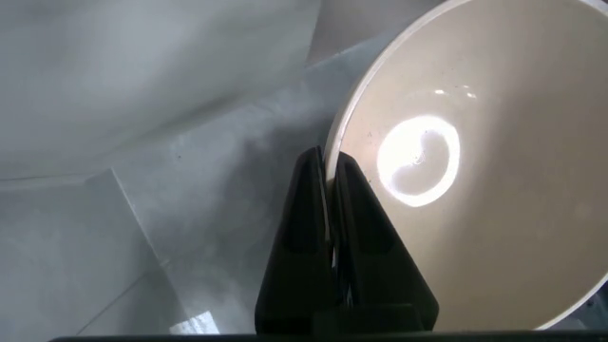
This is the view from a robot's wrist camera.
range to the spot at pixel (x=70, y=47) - 7.0 inches
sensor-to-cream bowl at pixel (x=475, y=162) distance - 6.6 inches
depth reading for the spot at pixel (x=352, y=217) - 3.4 inches
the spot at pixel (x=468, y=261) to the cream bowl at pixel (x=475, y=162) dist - 2.1 inches
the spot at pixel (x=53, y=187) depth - 17.9 inches
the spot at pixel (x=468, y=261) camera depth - 6.4 inches
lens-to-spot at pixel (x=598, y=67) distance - 4.9 inches
